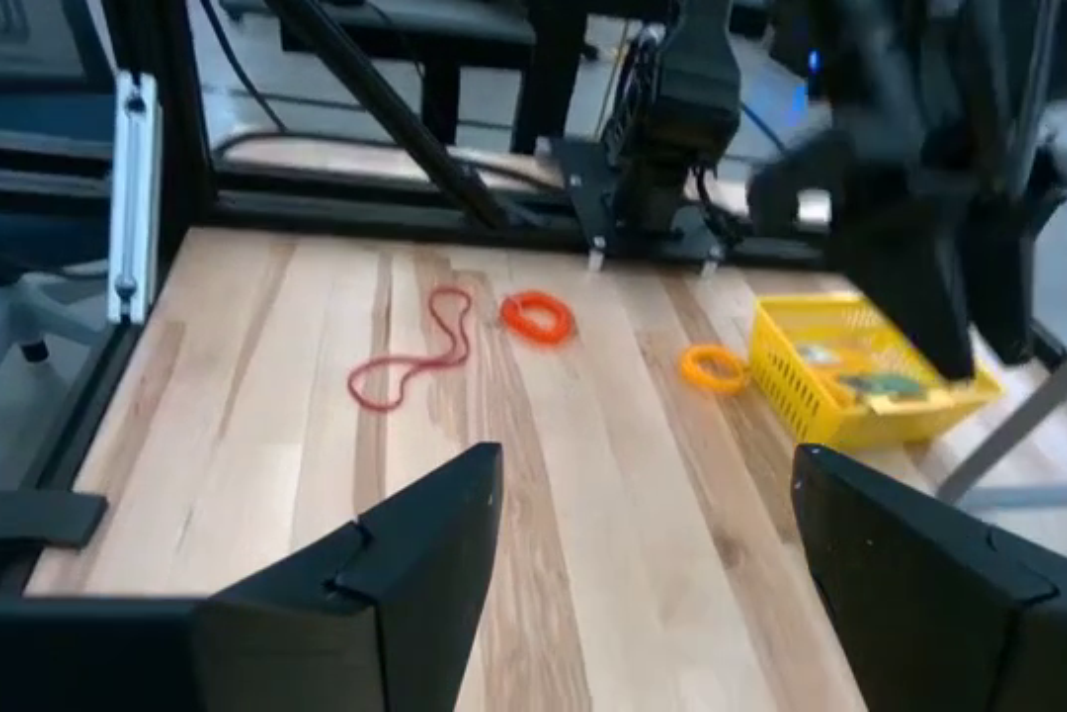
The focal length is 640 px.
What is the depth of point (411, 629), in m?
0.067
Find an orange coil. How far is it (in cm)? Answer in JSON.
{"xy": [522, 303], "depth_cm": 48.1}
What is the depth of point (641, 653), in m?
0.304
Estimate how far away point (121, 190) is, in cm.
38.9
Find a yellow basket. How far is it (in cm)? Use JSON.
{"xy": [805, 323], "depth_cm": 48.2}
